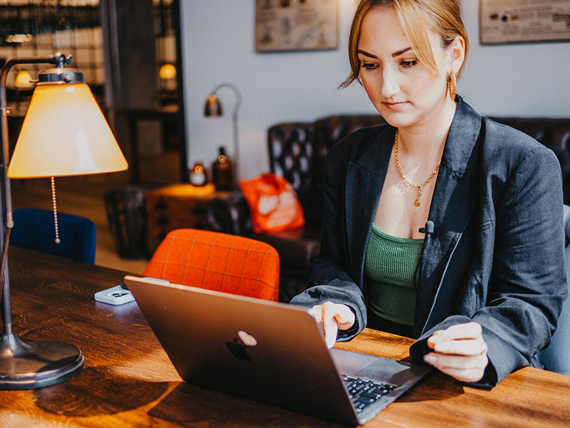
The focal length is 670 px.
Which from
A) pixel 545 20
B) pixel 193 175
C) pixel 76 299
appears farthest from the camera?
pixel 193 175

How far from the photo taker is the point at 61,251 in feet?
7.05

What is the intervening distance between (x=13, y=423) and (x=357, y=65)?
3.10 feet

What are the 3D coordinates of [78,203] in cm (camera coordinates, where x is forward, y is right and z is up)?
(698, -217, 11)

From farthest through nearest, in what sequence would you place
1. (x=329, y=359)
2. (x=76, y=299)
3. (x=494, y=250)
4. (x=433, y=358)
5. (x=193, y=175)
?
(x=193, y=175) → (x=76, y=299) → (x=494, y=250) → (x=433, y=358) → (x=329, y=359)

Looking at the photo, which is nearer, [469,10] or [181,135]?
[469,10]

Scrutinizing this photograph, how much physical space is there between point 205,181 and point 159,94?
4285 mm

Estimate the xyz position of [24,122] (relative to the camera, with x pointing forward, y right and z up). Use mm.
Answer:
(1114, -437, 153)

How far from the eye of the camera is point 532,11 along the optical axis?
11.7 ft

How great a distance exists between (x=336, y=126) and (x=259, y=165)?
89 centimetres

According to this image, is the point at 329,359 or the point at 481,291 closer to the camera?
the point at 329,359

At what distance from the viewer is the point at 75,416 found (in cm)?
104

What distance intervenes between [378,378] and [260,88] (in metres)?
3.74

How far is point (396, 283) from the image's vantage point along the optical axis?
1.54m

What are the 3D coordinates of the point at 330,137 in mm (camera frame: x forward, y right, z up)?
(4050, 273, 458)

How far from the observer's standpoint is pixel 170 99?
26.9 ft

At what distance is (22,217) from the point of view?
2.32 m

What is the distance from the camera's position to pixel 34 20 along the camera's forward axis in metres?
12.6

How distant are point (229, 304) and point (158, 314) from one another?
0.18 metres

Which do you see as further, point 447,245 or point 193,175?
point 193,175

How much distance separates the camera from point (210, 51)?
4.91 meters

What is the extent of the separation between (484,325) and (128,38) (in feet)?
24.5

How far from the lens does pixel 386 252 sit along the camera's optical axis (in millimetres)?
1515
